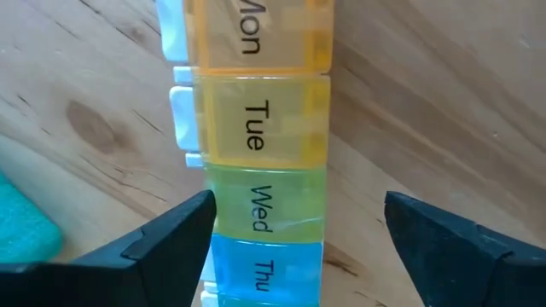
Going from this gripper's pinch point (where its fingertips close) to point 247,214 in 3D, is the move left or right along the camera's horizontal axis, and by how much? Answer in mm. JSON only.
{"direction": "left", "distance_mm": 21}

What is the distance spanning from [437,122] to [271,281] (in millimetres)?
90

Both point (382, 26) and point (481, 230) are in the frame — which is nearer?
point (481, 230)

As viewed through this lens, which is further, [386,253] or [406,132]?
[386,253]

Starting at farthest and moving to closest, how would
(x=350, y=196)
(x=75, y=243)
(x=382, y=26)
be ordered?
(x=75, y=243)
(x=350, y=196)
(x=382, y=26)

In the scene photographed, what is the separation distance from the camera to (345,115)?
0.364 feet

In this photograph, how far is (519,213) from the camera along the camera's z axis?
122 mm

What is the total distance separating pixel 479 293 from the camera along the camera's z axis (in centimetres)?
6.3

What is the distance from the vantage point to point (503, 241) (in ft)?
0.213

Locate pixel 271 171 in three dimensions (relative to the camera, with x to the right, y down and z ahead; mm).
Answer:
(-2, 6, 94)

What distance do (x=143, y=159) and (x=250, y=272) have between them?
0.068 meters

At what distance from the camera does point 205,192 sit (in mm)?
100

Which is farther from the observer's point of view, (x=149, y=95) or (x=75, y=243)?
(x=75, y=243)

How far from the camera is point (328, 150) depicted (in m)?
0.117

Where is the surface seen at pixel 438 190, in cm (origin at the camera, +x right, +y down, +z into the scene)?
(7.0, 1.6, 12.0)

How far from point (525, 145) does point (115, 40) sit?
169 mm

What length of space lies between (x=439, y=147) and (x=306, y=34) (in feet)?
0.243

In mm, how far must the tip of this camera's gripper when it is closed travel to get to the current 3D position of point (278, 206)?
16

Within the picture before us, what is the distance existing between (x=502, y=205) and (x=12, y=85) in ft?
0.714

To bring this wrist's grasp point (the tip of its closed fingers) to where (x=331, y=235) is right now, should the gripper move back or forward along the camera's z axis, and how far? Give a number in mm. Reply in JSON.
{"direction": "forward", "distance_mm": 23}

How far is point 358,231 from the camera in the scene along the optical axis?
130 mm

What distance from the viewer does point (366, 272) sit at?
138mm

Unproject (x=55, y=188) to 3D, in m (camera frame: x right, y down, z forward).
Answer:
(-0.108, 0.016, 0.133)

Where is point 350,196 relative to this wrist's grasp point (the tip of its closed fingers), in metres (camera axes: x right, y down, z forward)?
(0.022, 0.001, 0.015)

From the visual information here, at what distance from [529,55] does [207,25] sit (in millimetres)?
113

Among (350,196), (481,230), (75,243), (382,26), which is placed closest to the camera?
(481,230)

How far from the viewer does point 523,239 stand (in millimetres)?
126
